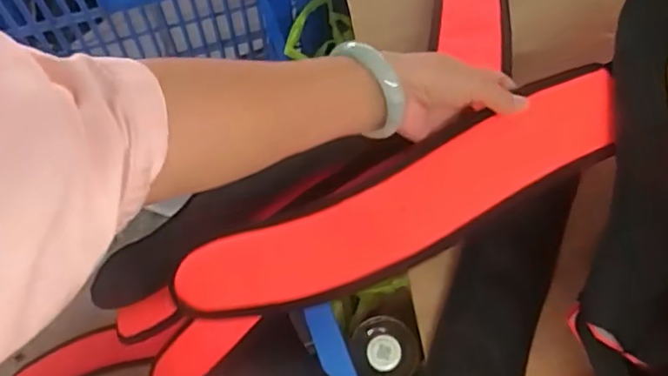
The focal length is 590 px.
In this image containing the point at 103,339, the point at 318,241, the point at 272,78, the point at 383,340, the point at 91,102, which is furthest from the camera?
the point at 103,339

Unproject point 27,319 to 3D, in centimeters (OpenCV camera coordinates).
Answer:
(-12.0, 5.1, 23.1)

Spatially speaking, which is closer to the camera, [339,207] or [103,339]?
[339,207]

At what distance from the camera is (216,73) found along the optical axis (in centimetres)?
35.6

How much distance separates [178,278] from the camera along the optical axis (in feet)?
1.610

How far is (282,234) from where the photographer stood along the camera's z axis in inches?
18.70

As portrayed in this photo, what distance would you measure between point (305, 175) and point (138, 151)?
266 millimetres

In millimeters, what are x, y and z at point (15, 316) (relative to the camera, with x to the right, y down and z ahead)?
(-121, 49, 226)

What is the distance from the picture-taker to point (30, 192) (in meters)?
0.230

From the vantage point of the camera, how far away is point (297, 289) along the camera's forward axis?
0.459 metres

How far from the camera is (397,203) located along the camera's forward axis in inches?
17.97

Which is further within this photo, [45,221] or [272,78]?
[272,78]

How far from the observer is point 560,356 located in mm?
497

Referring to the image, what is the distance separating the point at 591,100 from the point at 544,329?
0.646 ft

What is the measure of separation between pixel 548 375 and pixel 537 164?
17.8cm

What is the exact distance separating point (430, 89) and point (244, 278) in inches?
8.17

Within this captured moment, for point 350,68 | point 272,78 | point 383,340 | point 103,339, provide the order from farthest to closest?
point 103,339 → point 383,340 → point 350,68 → point 272,78

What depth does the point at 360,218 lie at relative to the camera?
46.2cm

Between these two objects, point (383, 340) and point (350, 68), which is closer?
point (350, 68)

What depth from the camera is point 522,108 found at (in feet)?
1.532

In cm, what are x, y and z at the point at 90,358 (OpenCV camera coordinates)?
(-38.9, 27.2, 94.9)

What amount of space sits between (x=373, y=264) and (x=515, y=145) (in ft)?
0.472

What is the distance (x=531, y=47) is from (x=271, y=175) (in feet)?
1.053
